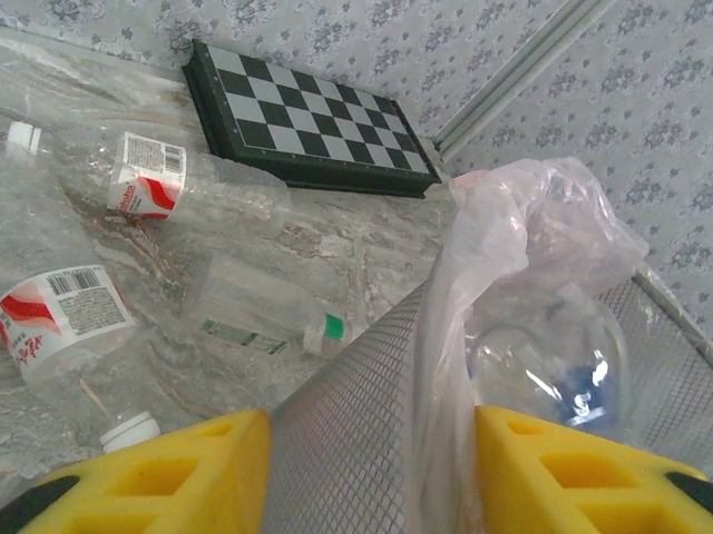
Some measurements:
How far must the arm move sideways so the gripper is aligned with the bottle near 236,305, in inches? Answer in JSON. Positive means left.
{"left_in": 4.1}
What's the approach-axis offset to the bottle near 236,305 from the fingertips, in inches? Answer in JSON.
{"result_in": 9.0}
